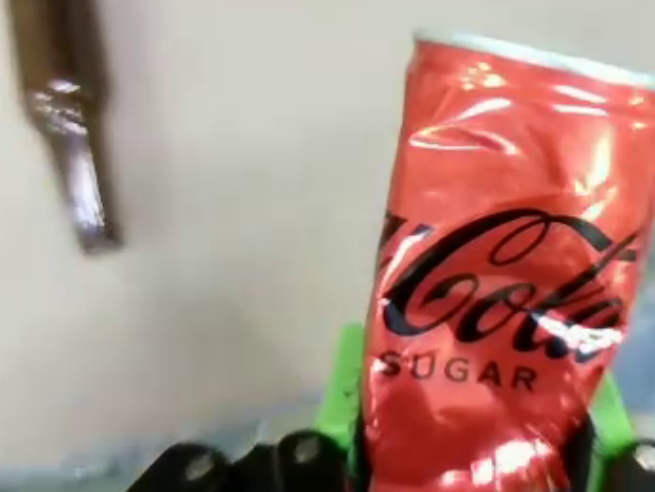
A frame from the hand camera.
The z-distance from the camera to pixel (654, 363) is 41 centimetres.
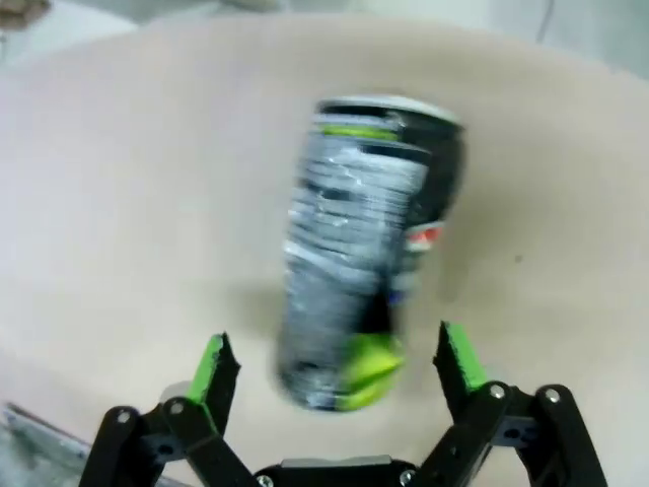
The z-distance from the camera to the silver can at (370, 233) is 11 centimetres.
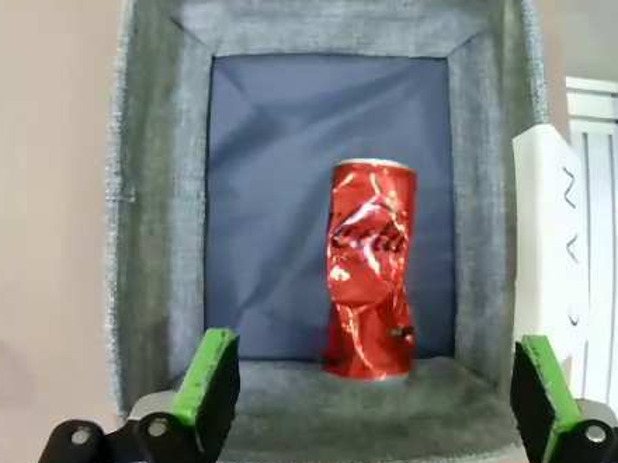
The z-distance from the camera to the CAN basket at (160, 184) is 30 centimetres.
